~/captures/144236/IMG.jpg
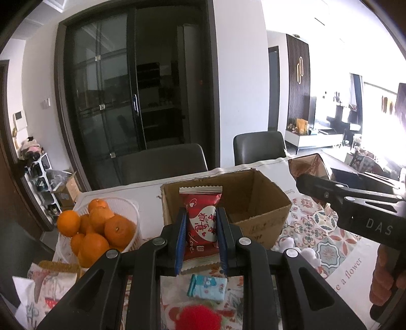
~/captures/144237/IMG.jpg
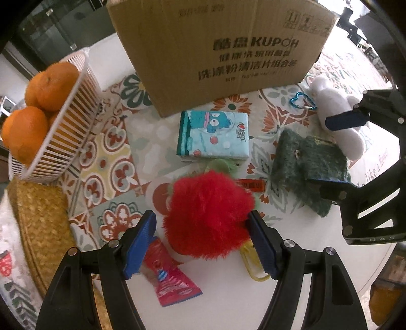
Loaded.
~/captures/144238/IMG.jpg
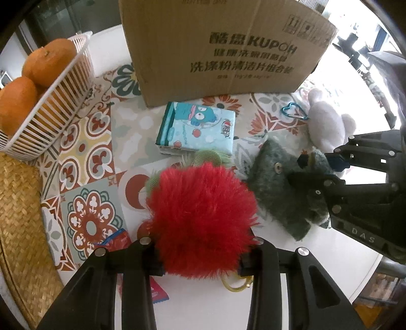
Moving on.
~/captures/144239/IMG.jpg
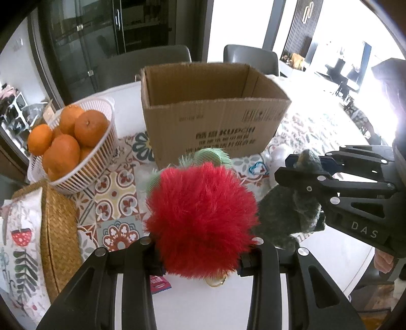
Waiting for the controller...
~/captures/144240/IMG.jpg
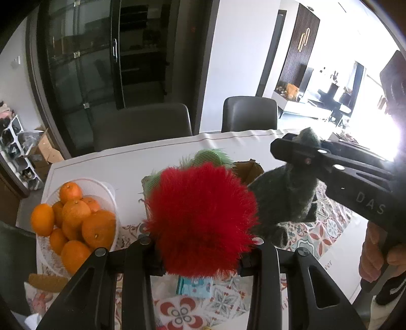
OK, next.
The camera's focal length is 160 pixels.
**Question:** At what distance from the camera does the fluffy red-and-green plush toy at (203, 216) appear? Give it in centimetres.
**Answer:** 6.8 cm.

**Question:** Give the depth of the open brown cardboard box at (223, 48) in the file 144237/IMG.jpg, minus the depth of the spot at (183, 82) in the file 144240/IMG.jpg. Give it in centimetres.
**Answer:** -124.5 cm.

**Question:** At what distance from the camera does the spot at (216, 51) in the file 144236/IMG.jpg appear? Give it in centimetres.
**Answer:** 108.9 cm.

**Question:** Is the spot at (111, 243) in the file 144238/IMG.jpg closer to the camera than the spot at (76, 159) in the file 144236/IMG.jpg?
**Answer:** Yep.

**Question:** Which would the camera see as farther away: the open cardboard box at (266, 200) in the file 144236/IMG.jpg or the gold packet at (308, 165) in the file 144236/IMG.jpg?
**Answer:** The open cardboard box.

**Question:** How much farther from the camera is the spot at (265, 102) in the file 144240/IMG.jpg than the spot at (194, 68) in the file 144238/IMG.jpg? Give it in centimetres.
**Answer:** 58.3 cm.

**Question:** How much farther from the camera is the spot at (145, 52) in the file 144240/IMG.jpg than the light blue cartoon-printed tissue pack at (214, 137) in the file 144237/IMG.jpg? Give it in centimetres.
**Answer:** 188.3 cm.

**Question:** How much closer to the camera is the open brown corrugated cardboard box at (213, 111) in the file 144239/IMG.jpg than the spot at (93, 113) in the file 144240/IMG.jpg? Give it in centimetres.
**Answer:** 92.3 cm.

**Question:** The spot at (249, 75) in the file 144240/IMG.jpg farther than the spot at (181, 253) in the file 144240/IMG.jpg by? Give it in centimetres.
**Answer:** 119.5 cm.

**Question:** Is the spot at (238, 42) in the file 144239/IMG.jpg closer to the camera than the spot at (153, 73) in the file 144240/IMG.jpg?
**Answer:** Yep.

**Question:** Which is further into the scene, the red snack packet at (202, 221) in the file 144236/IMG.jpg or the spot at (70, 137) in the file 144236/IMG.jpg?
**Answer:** The spot at (70, 137) in the file 144236/IMG.jpg.

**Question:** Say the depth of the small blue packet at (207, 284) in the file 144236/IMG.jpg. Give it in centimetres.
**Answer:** 24.4 cm.

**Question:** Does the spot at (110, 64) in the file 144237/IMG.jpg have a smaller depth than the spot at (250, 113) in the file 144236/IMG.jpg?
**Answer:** Yep.

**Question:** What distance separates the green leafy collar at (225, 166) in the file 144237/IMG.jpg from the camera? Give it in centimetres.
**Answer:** 14.6 cm.

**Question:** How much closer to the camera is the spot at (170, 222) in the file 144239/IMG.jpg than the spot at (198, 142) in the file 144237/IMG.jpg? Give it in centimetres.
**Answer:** 8.0 cm.

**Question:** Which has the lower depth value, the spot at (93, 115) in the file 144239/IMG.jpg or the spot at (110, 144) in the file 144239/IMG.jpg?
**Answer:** The spot at (93, 115) in the file 144239/IMG.jpg.

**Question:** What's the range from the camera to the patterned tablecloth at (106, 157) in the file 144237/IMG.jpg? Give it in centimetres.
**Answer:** 18.0 cm.

